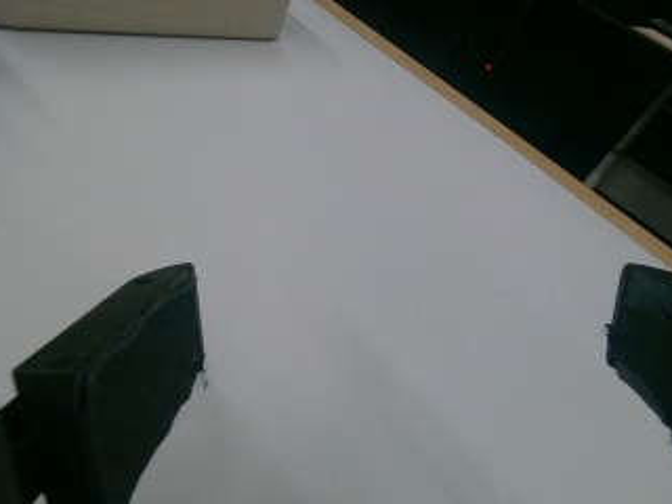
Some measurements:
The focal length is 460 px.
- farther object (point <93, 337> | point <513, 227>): point <513, 227>
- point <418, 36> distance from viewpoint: 1.531 m
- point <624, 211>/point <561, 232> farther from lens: point <624, 211>
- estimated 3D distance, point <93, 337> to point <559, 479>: 0.206 m
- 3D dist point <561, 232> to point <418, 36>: 1.378 m
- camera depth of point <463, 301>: 0.259 m
